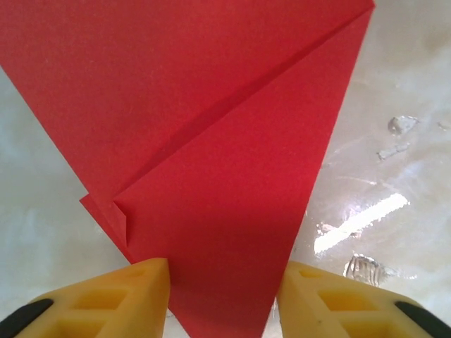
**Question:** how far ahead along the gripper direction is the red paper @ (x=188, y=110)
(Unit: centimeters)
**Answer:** 2

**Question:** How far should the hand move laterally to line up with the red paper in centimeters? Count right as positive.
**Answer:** -1

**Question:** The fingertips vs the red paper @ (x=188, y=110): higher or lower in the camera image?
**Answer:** lower

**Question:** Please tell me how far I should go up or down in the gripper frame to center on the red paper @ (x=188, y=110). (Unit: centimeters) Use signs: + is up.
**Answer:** 5

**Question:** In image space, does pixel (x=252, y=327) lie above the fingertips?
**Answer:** no

